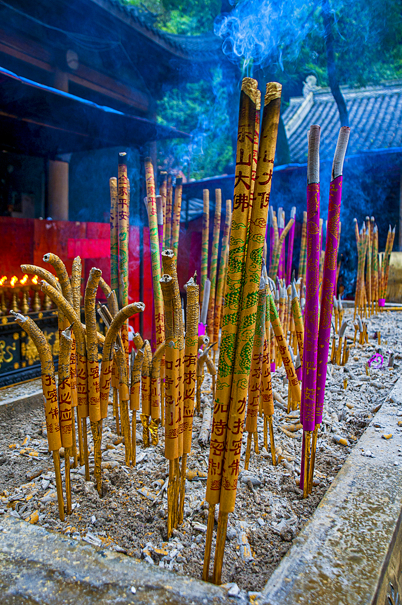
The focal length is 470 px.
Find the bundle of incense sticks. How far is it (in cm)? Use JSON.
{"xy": [239, 314], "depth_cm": 65.5}
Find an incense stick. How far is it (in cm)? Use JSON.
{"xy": [246, 318], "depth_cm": 64.9}
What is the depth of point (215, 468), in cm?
66.6
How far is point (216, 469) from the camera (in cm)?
66.6
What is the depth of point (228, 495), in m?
0.66
